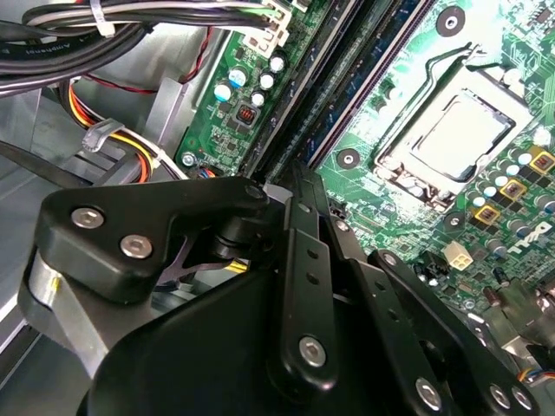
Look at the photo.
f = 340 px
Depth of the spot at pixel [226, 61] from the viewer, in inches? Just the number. 6.2
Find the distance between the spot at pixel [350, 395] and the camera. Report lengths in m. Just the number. 0.066
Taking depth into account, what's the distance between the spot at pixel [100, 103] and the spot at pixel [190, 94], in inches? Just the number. 2.1
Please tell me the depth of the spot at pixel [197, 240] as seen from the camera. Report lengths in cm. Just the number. 10.7
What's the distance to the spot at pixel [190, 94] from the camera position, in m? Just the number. 0.177
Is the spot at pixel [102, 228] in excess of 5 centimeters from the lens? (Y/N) Y.
